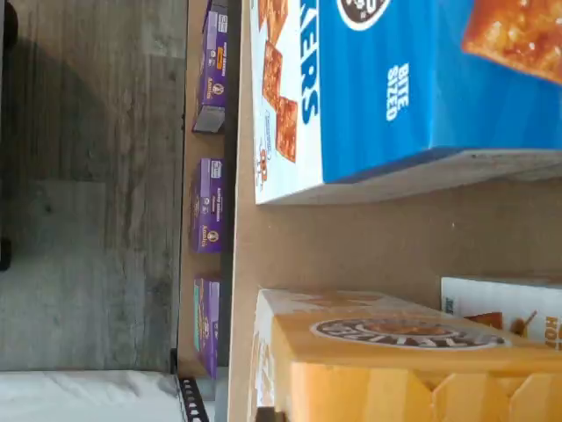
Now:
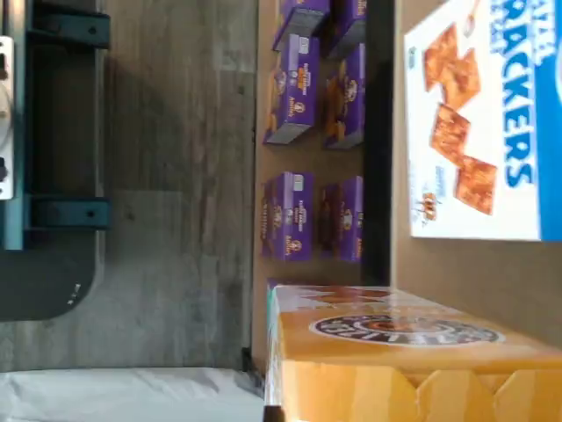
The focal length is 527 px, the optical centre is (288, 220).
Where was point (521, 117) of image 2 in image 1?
[310, 34]
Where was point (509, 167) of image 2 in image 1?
[304, 99]
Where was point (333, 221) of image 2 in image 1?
hidden
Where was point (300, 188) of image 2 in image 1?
[218, 175]
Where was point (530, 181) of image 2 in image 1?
[316, 112]
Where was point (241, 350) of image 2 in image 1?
[169, 351]
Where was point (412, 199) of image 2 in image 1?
[255, 160]
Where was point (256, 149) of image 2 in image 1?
[185, 137]
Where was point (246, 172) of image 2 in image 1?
[177, 163]
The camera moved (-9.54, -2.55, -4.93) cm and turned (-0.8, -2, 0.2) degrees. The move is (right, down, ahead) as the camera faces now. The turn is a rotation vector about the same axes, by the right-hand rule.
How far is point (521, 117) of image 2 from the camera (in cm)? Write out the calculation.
In image 1: (310, 34)
Lens distortion: small
Without the rotation = (310, 34) rotated by (0.8, 2, -0.2) degrees = (328, 25)
Shift in x = 328 - 521 = -193 px
Pixels from centre = 328 - 288 = 40 px
Depth = (focal length * move right - pixels from centre * move ahead) / shift = (527 * (-9.54) - 40 * (-4.93)) / (-193) = (-5027.58 - (-197.2)) / (-193) = -4830.38 / (-193) = 25.0 cm
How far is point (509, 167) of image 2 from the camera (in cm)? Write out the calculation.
In image 1: (304, 99)
Lens distortion: small
Without the rotation = (304, 99) rotated by (0.8, 2, -0.2) degrees = (322, 91)
Shift in x = 322 - 509 = -187 px
Pixels from centre = 322 - 288 = 34 px
Depth = (focal length * move right - pixels from centre * move ahead) / shift = (527 * (-9.54) - 34 * (-4.93)) / (-187) = (-5027.58 - (-167.62)) / (-187) = -4859.96 / (-187) = 26.0 cm
